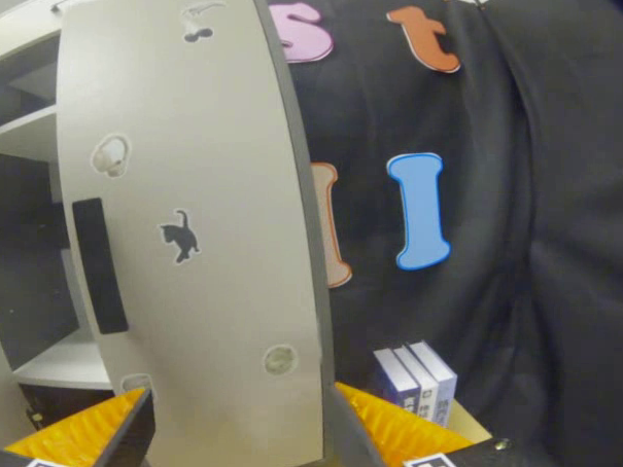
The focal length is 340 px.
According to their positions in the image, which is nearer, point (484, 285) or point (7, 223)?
point (7, 223)

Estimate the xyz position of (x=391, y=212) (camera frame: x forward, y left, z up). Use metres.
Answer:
(0.759, -0.190, 0.057)

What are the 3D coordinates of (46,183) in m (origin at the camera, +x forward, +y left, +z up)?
(0.517, 0.538, 0.133)

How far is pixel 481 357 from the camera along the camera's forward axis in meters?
0.834

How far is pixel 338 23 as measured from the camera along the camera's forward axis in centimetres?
72.8

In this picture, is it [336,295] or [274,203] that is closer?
[274,203]

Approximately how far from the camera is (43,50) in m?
0.342

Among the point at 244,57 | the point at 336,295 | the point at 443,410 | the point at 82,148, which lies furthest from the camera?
the point at 336,295

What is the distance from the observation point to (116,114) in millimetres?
307

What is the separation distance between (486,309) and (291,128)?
0.779m

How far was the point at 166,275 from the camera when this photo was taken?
0.328m

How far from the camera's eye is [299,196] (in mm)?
366

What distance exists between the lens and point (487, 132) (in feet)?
2.532

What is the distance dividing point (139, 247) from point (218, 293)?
105mm

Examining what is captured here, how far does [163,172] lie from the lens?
323 mm

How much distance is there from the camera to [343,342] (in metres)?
0.767

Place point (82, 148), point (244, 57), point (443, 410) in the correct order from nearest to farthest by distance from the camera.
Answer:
point (82, 148) < point (244, 57) < point (443, 410)

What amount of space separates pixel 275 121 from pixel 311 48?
52.4 cm

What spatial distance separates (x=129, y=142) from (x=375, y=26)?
31.38 inches

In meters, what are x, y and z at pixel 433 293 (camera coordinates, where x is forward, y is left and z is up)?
(0.791, -0.315, -0.164)

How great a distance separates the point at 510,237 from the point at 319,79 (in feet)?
2.187

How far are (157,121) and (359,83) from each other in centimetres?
57.7

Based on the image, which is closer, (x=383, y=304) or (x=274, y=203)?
(x=274, y=203)
